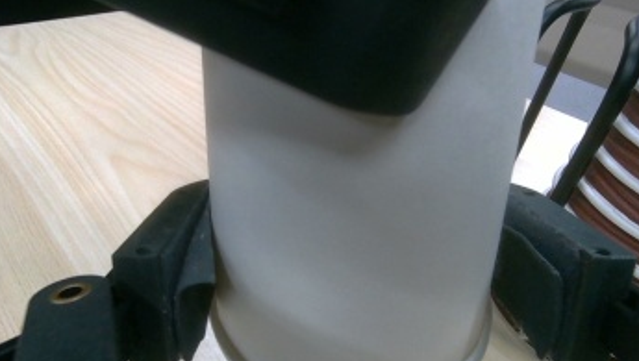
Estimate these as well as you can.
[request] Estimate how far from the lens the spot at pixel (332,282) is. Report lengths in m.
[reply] That's 0.066 m.
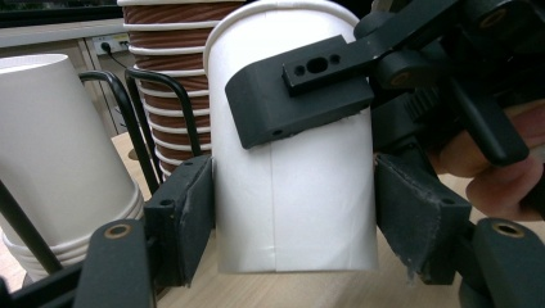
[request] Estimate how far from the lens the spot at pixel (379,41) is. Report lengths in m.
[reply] That's 0.065 m.
